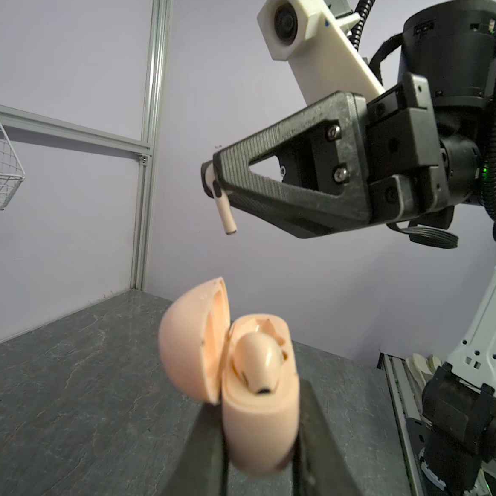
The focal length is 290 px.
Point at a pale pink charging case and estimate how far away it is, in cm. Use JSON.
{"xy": [260, 418], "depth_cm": 6.6}
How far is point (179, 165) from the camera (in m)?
0.83
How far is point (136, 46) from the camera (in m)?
0.74
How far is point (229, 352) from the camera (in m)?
0.08
